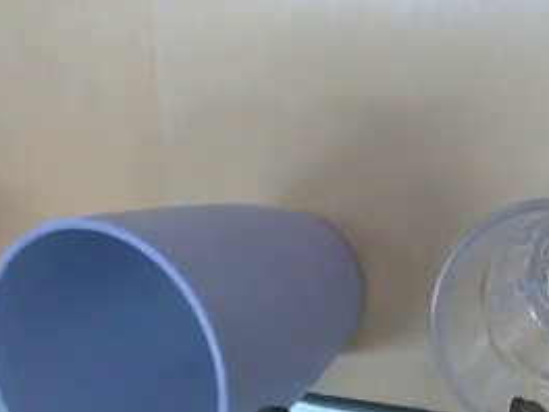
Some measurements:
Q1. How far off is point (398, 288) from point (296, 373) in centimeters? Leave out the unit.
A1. 6.6

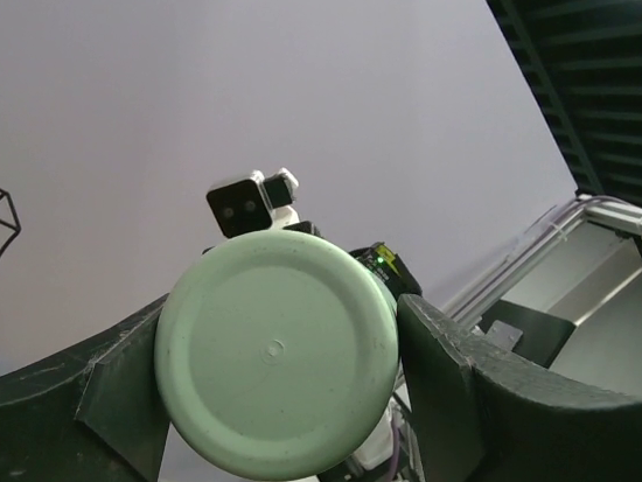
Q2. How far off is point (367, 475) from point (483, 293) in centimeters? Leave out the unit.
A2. 41.3

